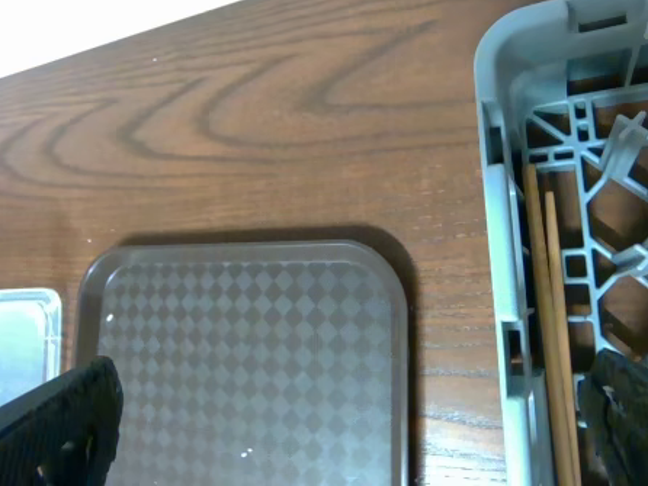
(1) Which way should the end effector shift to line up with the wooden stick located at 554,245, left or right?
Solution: Right, judging by the image.
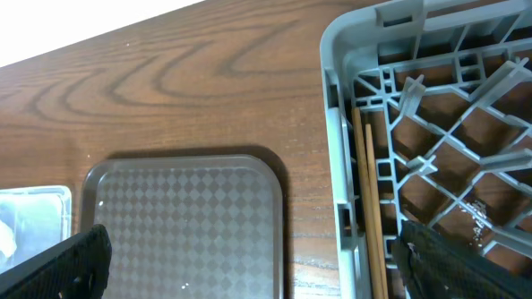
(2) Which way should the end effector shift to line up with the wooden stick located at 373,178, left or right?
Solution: Right, judging by the image.
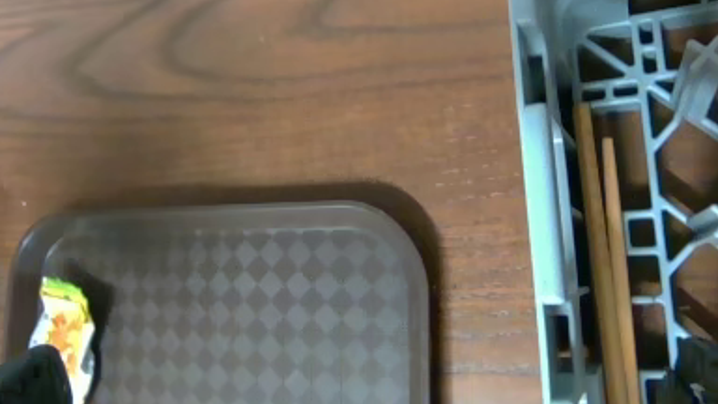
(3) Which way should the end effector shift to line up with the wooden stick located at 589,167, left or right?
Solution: Right, judging by the image.
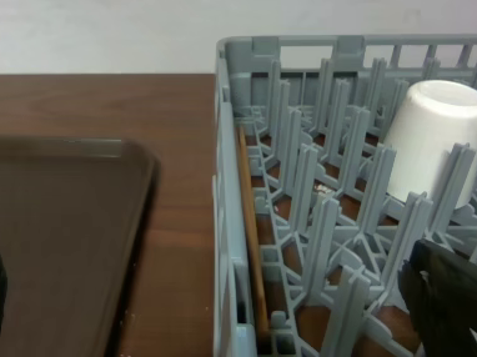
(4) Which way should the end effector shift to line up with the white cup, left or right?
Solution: Right, judging by the image.
